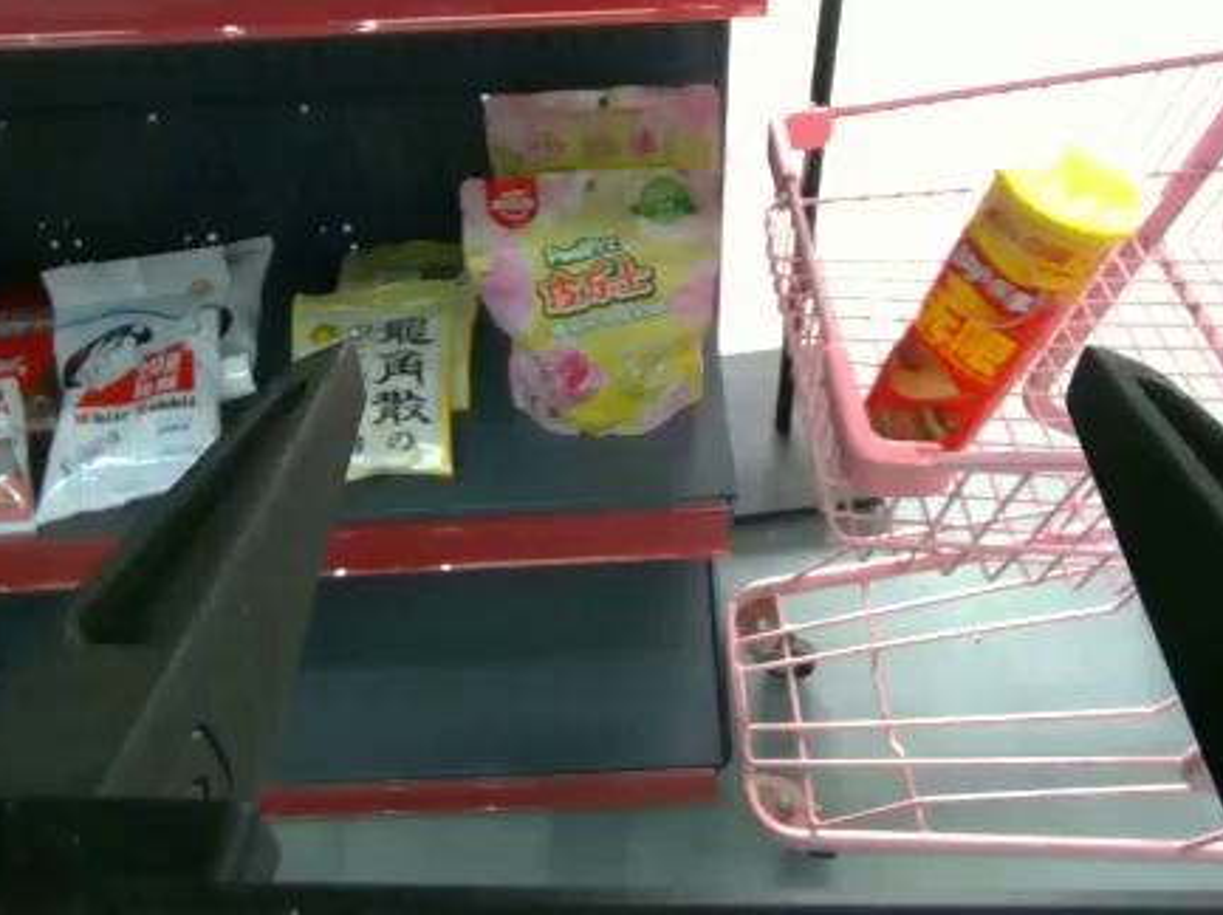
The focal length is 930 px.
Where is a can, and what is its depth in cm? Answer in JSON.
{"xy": [1054, 218], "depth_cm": 40.0}
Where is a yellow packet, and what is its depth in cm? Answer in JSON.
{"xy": [396, 320], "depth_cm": 75.0}
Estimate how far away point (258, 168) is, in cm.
77.3
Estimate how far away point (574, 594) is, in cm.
104.4
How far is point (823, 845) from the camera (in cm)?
89.7
